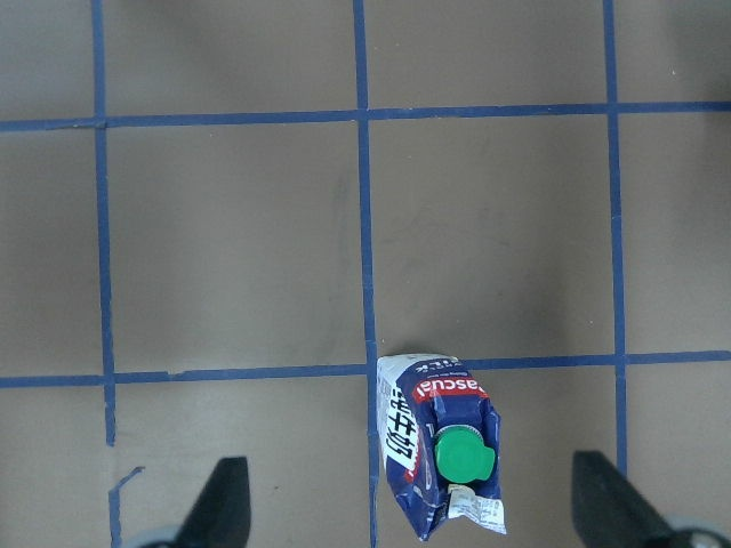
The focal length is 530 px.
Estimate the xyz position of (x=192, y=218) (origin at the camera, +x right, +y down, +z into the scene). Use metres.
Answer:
(-0.167, -0.048, 0.491)

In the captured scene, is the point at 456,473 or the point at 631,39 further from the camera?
the point at 631,39

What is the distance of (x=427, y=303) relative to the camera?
19.69 inches

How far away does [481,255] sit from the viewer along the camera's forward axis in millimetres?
501

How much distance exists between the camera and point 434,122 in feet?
1.628

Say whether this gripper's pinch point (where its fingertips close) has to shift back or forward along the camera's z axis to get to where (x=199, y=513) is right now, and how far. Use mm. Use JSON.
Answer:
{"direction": "back", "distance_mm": 45}

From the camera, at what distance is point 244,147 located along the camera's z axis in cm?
49.1

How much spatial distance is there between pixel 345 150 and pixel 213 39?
159 mm

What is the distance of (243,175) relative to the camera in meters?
0.492

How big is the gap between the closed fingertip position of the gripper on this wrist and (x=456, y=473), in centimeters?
16.7

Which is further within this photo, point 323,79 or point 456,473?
point 323,79

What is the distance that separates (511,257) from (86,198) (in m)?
0.401

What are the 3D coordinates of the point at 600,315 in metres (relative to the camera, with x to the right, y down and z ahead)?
(0.218, 0.043, 0.506)

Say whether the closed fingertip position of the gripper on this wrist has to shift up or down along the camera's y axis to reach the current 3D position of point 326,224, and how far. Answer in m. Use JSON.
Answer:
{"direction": "up", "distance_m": 0.103}

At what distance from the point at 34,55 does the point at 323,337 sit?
1.224ft

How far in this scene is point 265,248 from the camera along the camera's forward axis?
0.494m

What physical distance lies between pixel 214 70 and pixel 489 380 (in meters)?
0.389

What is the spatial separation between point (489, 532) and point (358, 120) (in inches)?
16.25

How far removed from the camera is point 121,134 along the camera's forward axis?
487 millimetres

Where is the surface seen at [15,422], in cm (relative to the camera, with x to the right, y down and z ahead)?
(-33.4, 14.3, 49.0)

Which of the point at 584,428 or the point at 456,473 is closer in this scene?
the point at 456,473

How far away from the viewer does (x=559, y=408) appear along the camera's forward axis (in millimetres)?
506

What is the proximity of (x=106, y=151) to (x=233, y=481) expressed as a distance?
0.446 meters

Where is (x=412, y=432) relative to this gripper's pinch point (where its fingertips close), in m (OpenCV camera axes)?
(0.017, 0.052, 0.207)

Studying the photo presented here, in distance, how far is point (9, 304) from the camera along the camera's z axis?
19.20 inches
